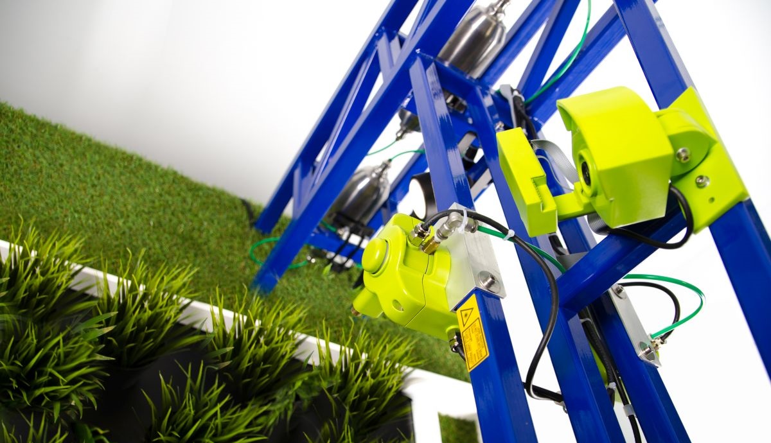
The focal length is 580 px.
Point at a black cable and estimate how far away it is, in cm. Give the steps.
Location: (546, 272)
Opposite edges: (470, 210), (549, 398)
Apparent size = √((549 - 470)² + (398 - 210)²) = 204 px
Real size ≈ 24.9 cm
Distance = focal length · real size / apparent size = 580 · 24.9 / 204 = 70.8 cm
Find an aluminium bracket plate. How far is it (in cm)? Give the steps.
Location: (471, 266)
Opposite edges: (462, 207), (474, 289)
Apparent size = √((474 - 462)² + (289 - 207)²) = 83 px
Real size ≈ 11.2 cm
Distance = focal length · real size / apparent size = 580 · 11.2 / 83 = 78.3 cm
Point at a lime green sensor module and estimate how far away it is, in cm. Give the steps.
Location: (624, 163)
Opposite edges: (504, 170), (728, 158)
Apparent size = √((728 - 504)² + (170 - 158)²) = 224 px
Real size ≈ 23.7 cm
Distance = focal length · real size / apparent size = 580 · 23.7 / 224 = 61.4 cm
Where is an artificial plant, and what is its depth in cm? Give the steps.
Location: (259, 351)
Opposite edges: (240, 297), (285, 417)
Apparent size = √((285 - 240)² + (417 - 297)²) = 128 px
Real size ≈ 28.9 cm
Distance = focal length · real size / apparent size = 580 · 28.9 / 128 = 131.0 cm
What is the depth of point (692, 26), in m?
1.368
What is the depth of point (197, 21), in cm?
175.8
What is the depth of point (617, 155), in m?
0.591
